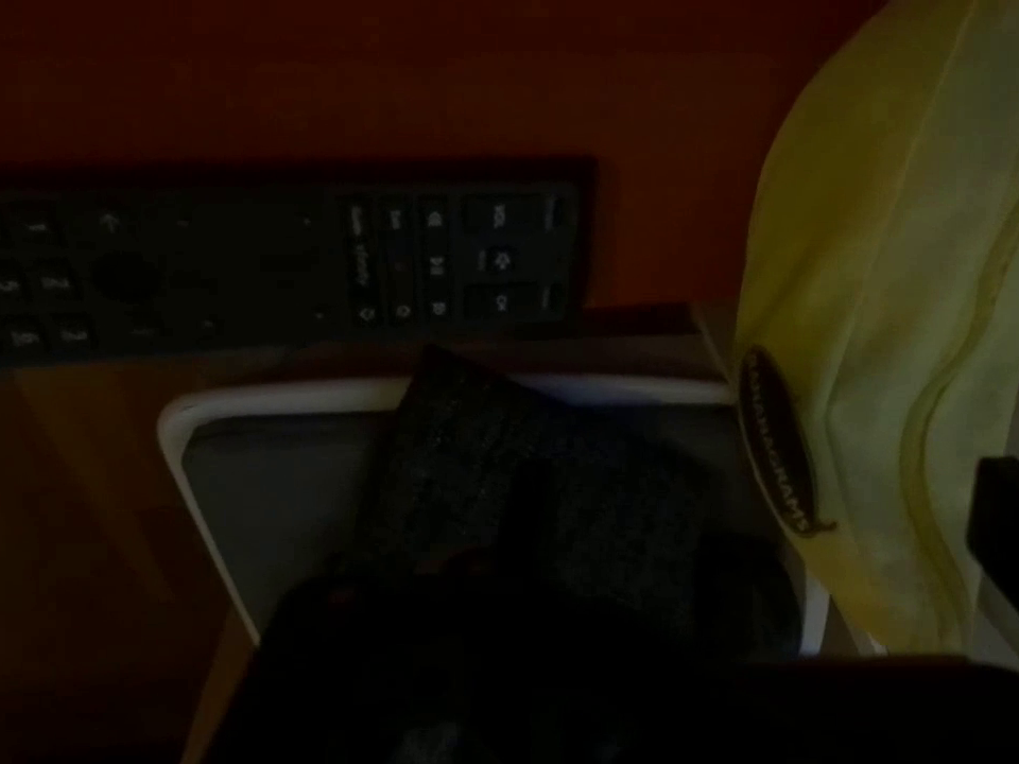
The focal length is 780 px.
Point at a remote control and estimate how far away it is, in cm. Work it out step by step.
Location: (255, 261)
Opposite edges: (261, 166), (269, 344)
Apparent size = √((269 - 261)² + (344 - 166)²) = 178 px
Physical size ≈ 4.2 cm
Distance = focal length × physical size / apparent size = 780 × 4.2 / 178 = 18.4 cm
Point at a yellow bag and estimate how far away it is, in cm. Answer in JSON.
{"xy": [903, 296], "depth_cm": 17.8}
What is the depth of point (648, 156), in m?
0.208
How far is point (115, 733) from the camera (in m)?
1.374
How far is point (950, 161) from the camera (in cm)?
17.1
